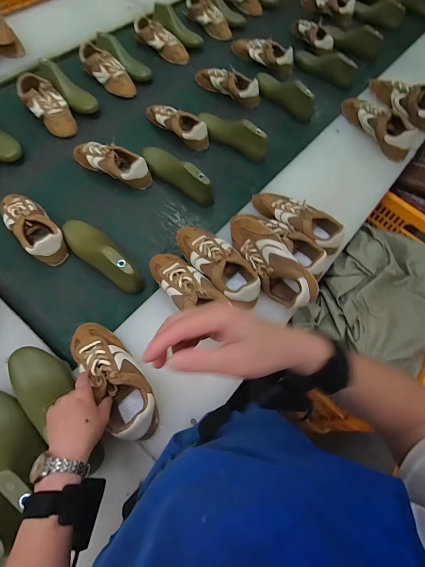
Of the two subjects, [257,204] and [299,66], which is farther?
[299,66]

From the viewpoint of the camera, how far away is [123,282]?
2.098 ft

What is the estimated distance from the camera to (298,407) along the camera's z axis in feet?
1.04

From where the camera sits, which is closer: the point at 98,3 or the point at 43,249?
the point at 43,249

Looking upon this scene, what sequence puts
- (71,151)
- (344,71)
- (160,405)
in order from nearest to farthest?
(160,405) → (71,151) → (344,71)

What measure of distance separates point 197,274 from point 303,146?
1.732 feet

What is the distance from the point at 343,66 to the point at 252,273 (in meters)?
0.88

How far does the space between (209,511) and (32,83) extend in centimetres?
108.1

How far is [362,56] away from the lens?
1.08 meters

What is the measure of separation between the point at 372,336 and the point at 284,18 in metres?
1.30

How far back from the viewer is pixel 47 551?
0.30 m

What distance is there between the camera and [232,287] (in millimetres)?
628

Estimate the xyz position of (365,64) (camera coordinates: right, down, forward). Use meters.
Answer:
(0.575, -0.820, 1.108)

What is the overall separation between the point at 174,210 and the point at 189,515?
0.65 metres

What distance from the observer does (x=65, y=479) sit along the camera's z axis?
1.132ft

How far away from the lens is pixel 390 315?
777 millimetres

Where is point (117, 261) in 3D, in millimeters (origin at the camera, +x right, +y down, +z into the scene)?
(-190, -45, 606)

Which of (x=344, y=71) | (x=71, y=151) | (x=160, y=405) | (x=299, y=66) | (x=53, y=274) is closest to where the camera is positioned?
(x=160, y=405)

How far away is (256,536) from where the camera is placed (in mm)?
201

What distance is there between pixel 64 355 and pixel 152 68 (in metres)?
0.98

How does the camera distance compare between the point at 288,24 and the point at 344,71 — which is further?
the point at 288,24

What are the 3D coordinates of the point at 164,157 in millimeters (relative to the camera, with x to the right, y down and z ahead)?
(-124, -324, 774)

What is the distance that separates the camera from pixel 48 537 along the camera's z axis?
310 millimetres
